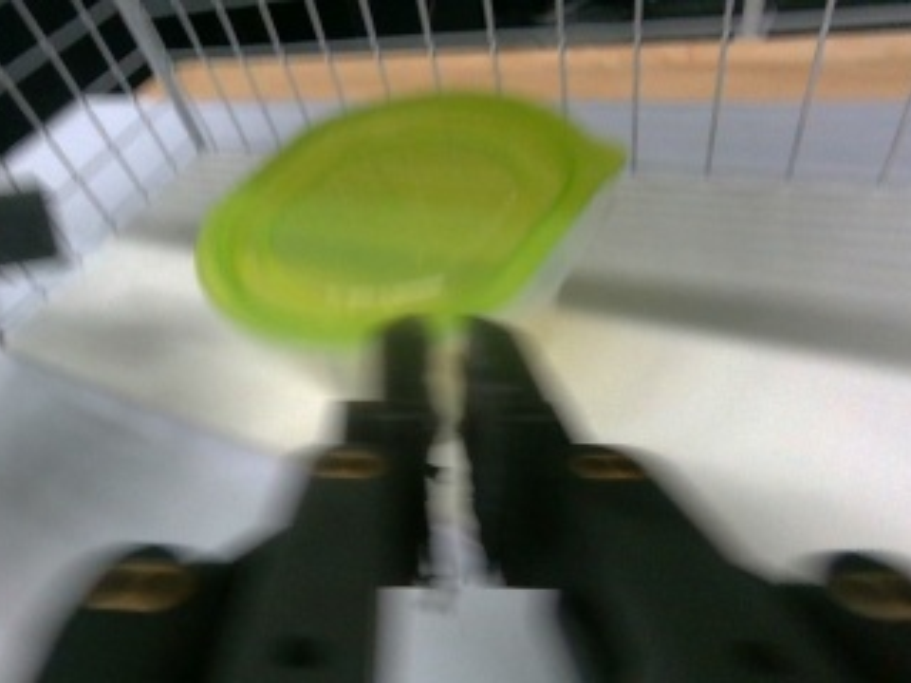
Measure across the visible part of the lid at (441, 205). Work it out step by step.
Real size ≈ 11.0 cm
Endpoints: (199, 264), (622, 162)
Apparent size = √((622 - 199)² + (264 - 162)²) = 435 px
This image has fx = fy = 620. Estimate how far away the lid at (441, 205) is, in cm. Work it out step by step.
Distance from the camera = focal length × real size / apparent size = 620 × 11.0 / 435 = 15.7 cm
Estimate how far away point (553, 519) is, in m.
0.07
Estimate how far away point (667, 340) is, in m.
0.18
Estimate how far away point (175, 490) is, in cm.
21.5
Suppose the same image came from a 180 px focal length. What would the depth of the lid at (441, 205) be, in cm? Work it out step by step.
Distance from the camera = focal length × real size / apparent size = 180 × 11.0 / 435 = 4.6 cm
